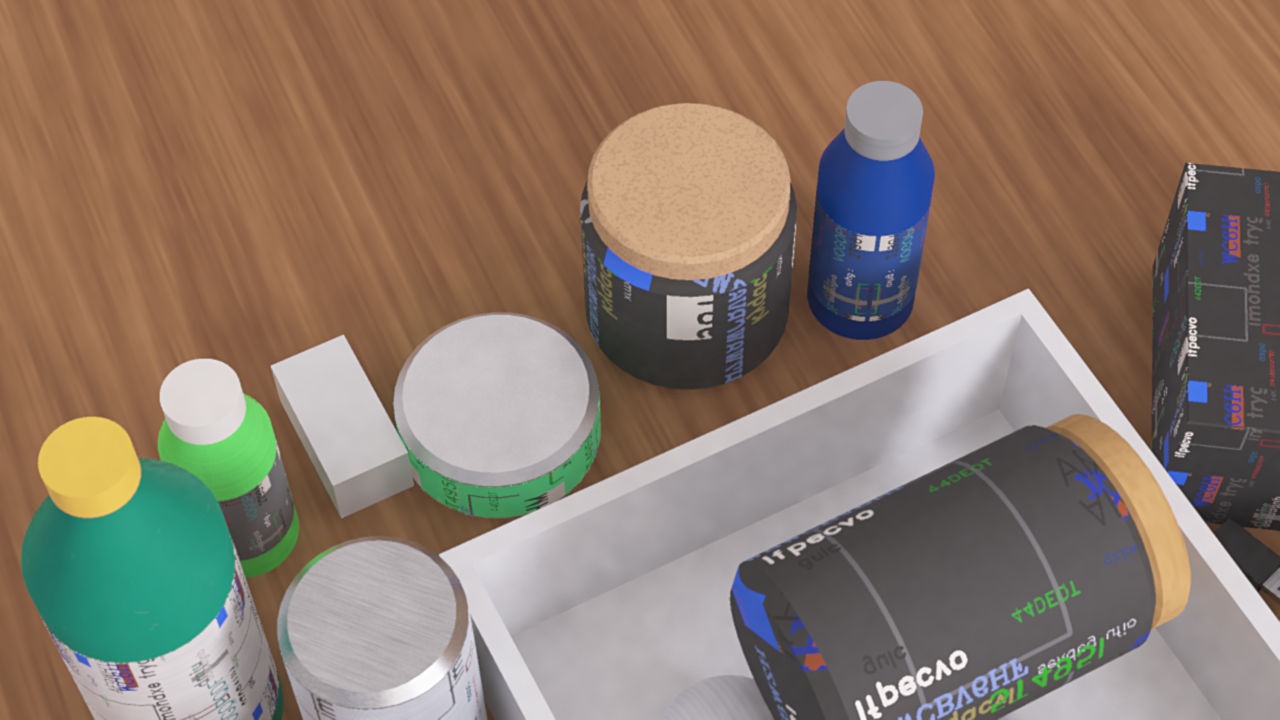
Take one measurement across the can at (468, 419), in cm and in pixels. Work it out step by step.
Physical size ≈ 8.3 cm
Endpoints: (397, 429), (599, 401)
Size in the image = sqrt((599 - 397)^2 + (429 - 401)^2) = 204 px
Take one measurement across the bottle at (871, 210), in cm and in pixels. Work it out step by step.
Physical size ≈ 4.6 cm
Endpoints: (815, 201), (927, 219)
Size in the image = sqrt((927 - 815)^2 + (219 - 201)^2) = 113 px
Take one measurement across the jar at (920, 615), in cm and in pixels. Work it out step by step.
Physical size ≈ 15.9 cm
Endpoints: (761, 692), (1166, 498)
Size in the image = sqrt((1166 - 761)^2 + (692 - 498)^2) = 449 px
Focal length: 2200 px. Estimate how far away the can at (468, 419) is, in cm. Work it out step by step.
Distance = focal length * physical size / size in the image = 2200 * 8.3 / 204 = 89.5 cm
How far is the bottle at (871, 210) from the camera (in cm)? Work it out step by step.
Distance = focal length * physical size / size in the image = 2200 * 4.6 / 113 = 89.6 cm
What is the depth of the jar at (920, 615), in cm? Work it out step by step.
Distance = focal length * physical size / size in the image = 2200 * 15.9 / 449 = 77.9 cm
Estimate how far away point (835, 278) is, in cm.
93.2
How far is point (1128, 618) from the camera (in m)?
0.76
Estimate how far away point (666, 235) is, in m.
0.88
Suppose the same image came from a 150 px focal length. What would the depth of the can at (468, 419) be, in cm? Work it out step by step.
Distance = focal length * physical size / size in the image = 150 * 8.3 / 204 = 6.1 cm
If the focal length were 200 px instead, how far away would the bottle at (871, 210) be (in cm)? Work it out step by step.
Distance = focal length * physical size / size in the image = 200 * 4.6 / 113 = 8.1 cm
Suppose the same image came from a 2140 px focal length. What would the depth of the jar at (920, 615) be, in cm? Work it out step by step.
Distance = focal length * physical size / size in the image = 2140 * 15.9 / 449 = 75.8 cm
